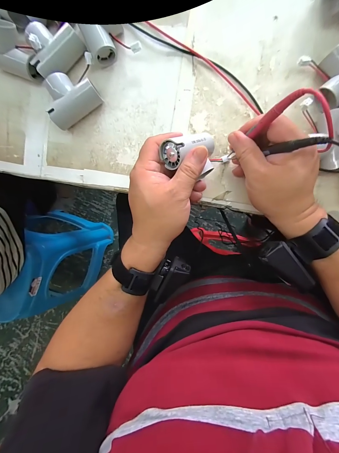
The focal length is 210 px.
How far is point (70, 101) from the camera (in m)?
0.279
